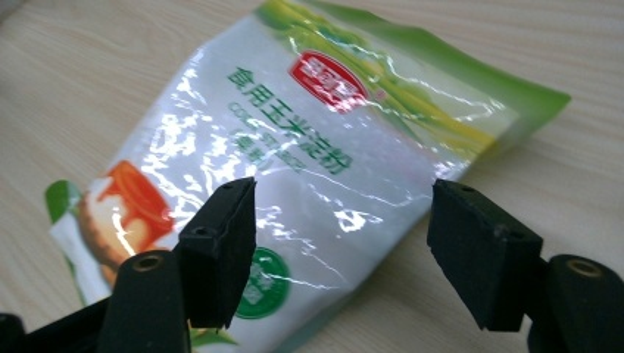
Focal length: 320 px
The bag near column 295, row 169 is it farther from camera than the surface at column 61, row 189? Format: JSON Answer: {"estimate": false}
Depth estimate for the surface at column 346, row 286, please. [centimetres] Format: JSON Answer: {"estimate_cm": 12.0}
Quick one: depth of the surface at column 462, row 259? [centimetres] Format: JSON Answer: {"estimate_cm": 8.1}
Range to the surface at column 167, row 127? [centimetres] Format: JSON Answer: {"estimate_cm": 13.3}
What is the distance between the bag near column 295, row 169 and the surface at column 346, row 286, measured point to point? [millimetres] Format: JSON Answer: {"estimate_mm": 48}
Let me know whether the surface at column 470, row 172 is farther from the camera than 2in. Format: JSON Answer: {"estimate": true}
